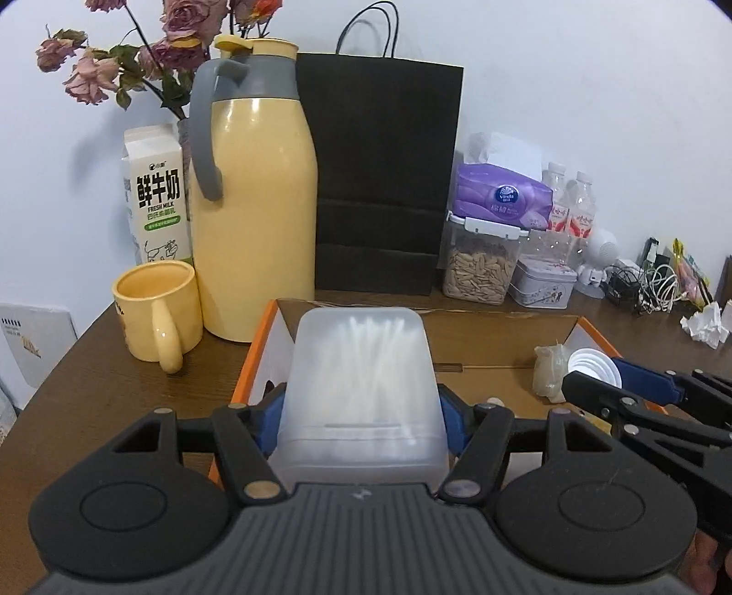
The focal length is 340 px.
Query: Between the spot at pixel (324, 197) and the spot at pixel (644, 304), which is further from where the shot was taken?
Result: spot at pixel (644, 304)
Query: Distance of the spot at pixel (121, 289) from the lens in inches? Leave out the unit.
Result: 11.8
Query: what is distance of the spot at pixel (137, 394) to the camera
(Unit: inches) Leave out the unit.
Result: 10.5
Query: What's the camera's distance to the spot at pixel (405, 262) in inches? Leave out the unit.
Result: 18.7
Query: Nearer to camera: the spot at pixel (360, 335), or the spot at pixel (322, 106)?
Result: spot at pixel (360, 335)
